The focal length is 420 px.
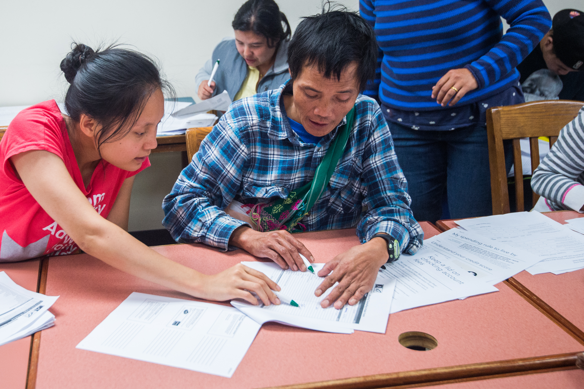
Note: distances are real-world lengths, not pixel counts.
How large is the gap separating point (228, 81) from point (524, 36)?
1591 mm

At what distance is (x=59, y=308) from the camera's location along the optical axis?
2.47 ft

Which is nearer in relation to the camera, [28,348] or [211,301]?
[28,348]

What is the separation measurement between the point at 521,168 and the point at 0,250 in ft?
4.92

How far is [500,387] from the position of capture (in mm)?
587

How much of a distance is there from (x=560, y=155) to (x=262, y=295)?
113 centimetres

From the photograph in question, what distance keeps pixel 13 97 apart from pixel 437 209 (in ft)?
7.93

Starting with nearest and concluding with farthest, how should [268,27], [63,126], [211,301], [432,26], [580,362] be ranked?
[580,362] → [211,301] → [63,126] → [432,26] → [268,27]

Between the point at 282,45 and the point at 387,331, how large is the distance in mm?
1953

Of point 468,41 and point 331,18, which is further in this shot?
point 468,41

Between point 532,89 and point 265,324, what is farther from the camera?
point 532,89

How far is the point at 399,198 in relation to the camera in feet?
3.74

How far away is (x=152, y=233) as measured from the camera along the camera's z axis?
109 inches

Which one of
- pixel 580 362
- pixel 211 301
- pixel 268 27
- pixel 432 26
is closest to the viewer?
pixel 580 362

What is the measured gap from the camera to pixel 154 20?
249 centimetres

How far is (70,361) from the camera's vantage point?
62cm

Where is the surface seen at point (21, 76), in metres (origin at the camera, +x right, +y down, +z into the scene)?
(-1.56, -0.68, 2.42)

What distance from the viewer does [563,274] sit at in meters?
0.91

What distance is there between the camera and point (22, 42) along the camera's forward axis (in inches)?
93.3

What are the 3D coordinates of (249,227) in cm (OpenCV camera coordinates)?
(-11, 8, 105)

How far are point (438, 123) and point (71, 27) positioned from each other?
2143 millimetres

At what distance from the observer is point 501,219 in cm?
121

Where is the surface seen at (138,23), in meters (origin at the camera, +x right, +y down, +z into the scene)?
(-0.91, -1.01, 2.48)
